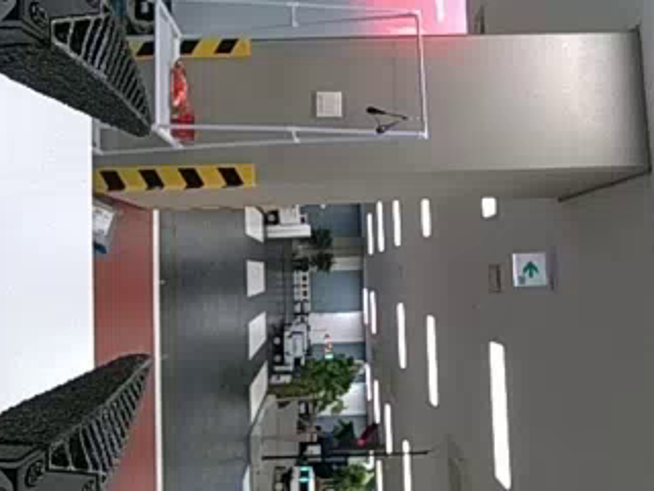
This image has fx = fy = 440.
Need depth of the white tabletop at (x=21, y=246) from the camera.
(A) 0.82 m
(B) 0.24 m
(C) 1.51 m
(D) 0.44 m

(D) 0.44 m

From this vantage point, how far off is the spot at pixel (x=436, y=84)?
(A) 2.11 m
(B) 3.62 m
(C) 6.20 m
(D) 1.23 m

(A) 2.11 m

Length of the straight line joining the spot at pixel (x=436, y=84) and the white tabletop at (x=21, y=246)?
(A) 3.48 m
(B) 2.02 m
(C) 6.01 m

(B) 2.02 m

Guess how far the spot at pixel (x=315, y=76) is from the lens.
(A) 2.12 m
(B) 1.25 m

(A) 2.12 m

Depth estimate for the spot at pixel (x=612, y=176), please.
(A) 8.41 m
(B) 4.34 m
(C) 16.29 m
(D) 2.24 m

(D) 2.24 m

